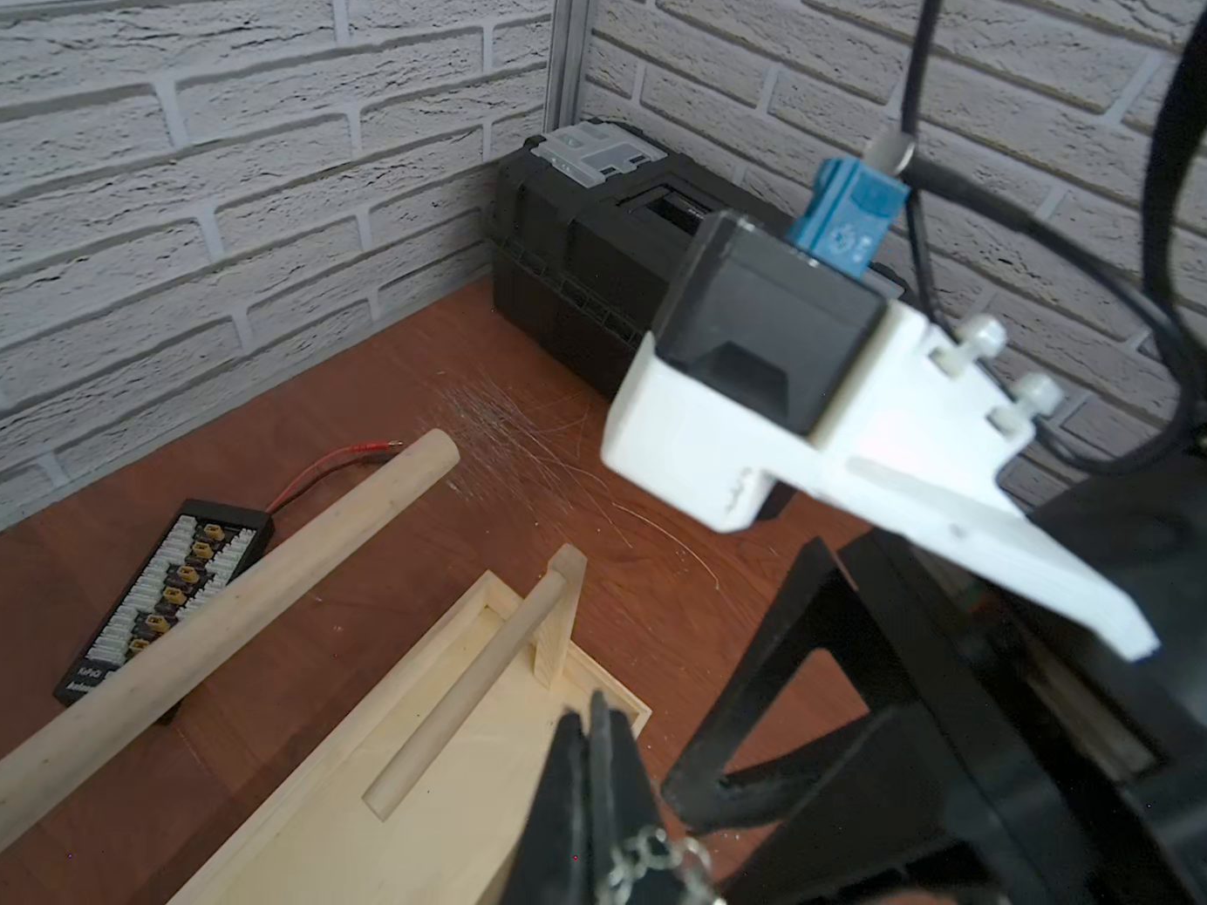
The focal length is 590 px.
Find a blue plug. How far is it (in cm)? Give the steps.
Position in the image: (849, 217)
Edge pixels: (813, 195), (886, 235)
Size in the image = √((886 - 813)² + (235 - 195)²) = 83 px
Real size ≈ 1.4 cm
Depth = focal length · real size / size in the image = 590 · 1.4 / 83 = 10.0 cm
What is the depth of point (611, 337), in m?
0.570
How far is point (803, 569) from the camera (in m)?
0.141
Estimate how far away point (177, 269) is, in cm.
48.3
